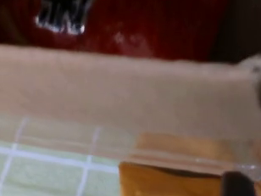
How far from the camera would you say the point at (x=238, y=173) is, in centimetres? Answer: The depth is 11.4 centimetres.
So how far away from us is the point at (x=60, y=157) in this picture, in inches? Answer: Somewhere near 11.7 inches.
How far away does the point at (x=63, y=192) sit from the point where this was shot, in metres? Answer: Looks like 0.291 metres.
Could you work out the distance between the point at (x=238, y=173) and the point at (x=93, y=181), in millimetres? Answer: They're about 182 millimetres apart.
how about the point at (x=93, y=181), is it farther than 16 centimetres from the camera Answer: yes
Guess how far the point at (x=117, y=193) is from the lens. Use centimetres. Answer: Roughly 28.0 centimetres.
